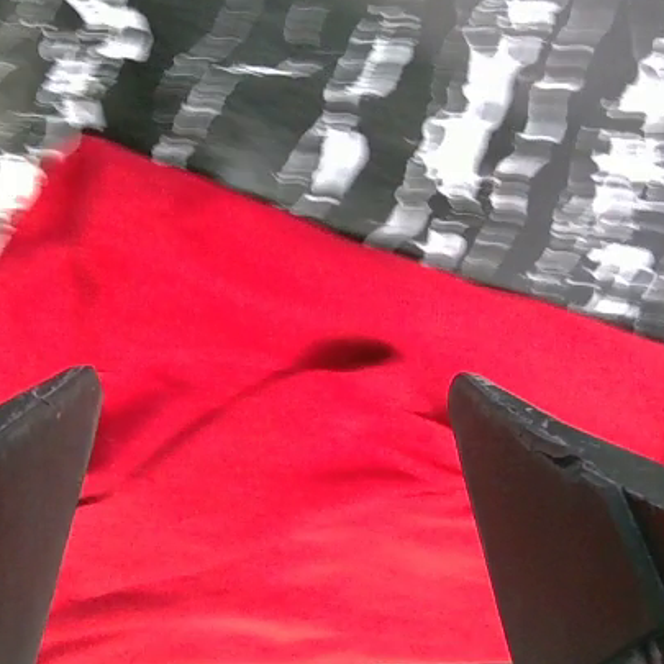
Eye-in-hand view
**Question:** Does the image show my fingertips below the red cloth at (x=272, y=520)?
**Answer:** No.

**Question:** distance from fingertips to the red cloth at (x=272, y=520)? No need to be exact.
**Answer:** That's about 18cm.

